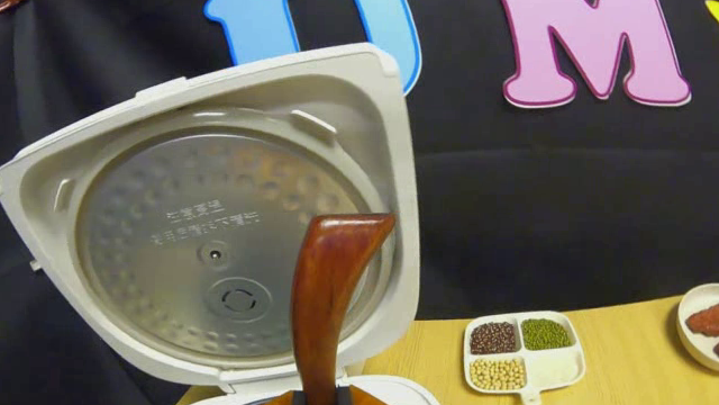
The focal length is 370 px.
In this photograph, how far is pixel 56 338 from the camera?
1.902 feet

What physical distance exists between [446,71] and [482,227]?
27.5cm

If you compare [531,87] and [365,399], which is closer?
[365,399]

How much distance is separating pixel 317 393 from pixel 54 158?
0.574ft

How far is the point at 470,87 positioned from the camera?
48.4 centimetres

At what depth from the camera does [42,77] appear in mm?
457

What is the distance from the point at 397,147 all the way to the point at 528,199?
42.8 centimetres

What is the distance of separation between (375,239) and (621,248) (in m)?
0.608

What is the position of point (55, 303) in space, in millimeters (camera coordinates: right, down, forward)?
(-669, 243, 565)

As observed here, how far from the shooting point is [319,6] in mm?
470

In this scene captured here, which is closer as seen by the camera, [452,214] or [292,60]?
[292,60]

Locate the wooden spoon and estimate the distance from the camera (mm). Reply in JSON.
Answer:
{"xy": [326, 312], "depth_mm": 107}

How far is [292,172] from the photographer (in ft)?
0.567

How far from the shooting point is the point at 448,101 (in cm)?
49.8

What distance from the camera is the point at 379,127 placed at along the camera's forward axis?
0.554ft

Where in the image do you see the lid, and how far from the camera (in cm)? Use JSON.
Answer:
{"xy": [216, 210], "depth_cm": 17.4}

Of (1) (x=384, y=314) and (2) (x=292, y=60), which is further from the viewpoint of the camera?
(1) (x=384, y=314)

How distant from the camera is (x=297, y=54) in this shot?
147 mm

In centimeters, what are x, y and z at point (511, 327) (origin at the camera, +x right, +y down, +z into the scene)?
(22.0, 19.4, 45.4)
